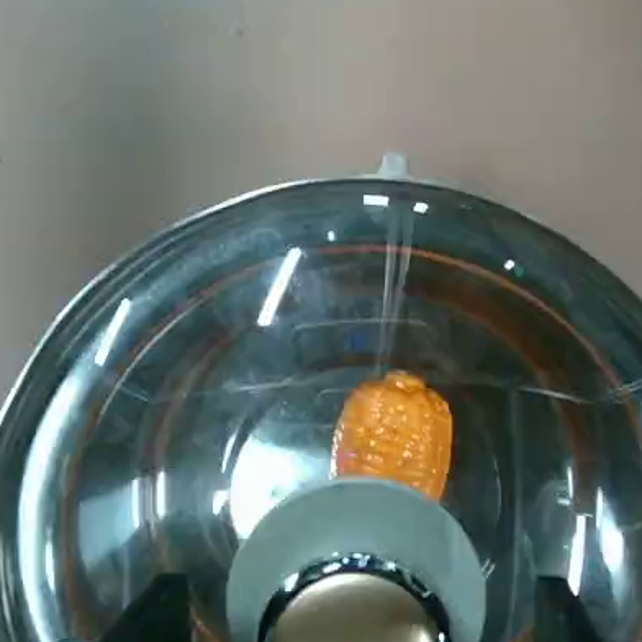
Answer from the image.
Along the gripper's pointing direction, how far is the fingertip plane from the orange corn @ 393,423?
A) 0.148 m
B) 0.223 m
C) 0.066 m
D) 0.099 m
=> D) 0.099 m
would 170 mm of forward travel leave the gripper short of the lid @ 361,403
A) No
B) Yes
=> A) No
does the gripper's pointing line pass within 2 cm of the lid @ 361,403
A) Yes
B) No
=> B) No
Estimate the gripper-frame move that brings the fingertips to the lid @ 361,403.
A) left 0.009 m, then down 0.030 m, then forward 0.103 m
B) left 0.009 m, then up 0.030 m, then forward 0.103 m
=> B) left 0.009 m, then up 0.030 m, then forward 0.103 m
